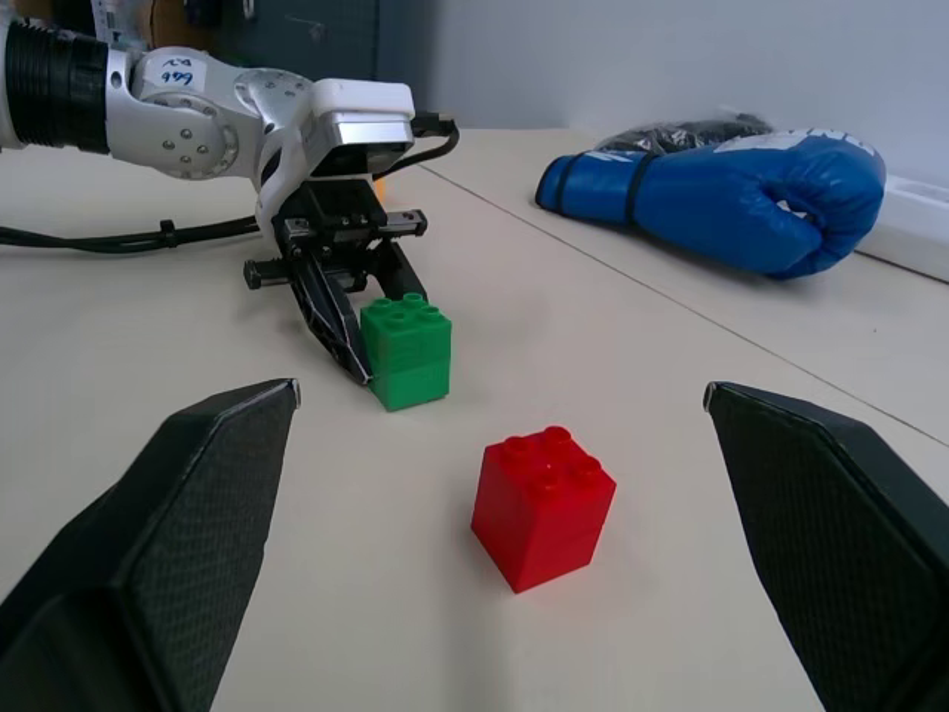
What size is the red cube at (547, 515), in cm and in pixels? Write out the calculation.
Actual size ≈ 5.2 cm
Opposite edges: (515, 436), (571, 572)
Apparent size = √((571 - 515)² + (572 - 436)²) = 147 px
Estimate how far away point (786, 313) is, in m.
0.410
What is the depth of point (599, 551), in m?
0.211
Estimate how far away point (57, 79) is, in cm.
27.7
